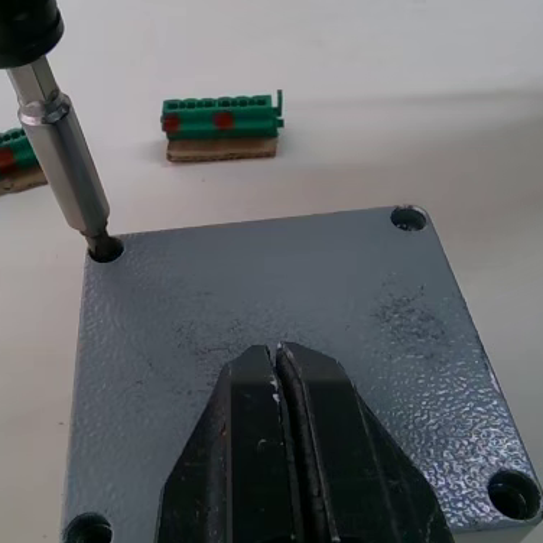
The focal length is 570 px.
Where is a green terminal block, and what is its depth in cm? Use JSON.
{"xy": [226, 117], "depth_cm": 20.9}
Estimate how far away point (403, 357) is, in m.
0.108
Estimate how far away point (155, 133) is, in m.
0.229
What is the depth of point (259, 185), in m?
0.207
